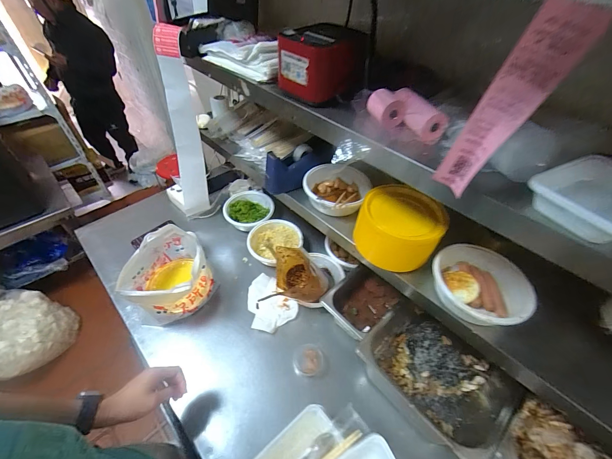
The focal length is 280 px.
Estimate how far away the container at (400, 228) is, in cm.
58.7
